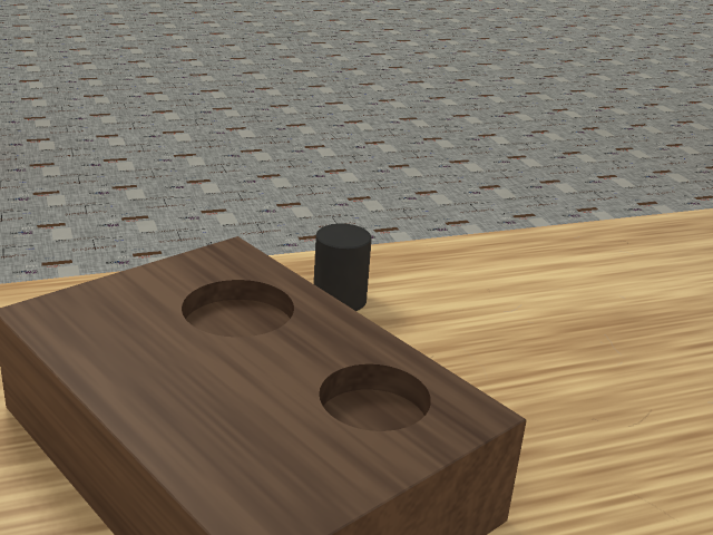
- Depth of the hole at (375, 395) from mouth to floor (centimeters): 1.3 centimetres
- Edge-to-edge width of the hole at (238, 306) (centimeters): 5.1 centimetres
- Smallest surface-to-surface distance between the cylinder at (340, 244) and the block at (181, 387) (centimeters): 4.6 centimetres
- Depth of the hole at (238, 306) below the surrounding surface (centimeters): 1.1 centimetres
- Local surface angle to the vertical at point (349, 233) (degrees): 90 deg
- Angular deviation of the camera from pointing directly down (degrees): 62 deg
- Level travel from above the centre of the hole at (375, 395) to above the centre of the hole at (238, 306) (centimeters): 8.7 centimetres
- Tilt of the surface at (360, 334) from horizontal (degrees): 0 deg
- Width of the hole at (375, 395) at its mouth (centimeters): 4.4 centimetres
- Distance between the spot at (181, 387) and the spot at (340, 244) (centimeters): 16.5 centimetres
